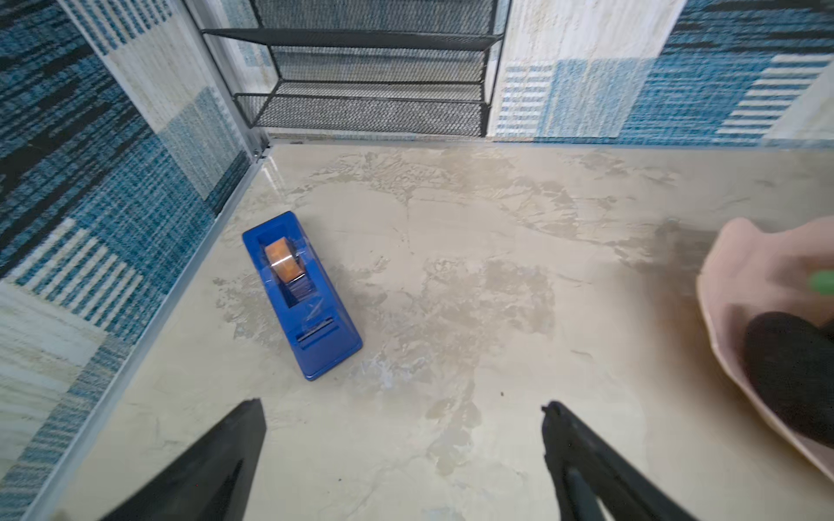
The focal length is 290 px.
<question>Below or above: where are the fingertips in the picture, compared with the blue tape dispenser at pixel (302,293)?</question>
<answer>below</answer>
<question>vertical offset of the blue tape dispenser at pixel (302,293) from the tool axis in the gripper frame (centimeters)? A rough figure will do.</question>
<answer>down: 7 cm</answer>
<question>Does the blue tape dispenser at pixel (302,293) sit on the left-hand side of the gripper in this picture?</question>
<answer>yep</answer>
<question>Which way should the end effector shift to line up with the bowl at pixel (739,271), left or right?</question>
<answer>right</answer>
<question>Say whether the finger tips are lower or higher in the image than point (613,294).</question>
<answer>lower</answer>
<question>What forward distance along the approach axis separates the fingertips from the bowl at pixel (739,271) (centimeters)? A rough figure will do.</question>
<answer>18 cm</answer>
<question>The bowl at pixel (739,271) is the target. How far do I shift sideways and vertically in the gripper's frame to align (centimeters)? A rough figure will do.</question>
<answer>right: 33 cm, then down: 5 cm</answer>
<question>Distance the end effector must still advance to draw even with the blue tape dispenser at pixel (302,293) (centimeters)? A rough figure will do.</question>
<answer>17 cm</answer>
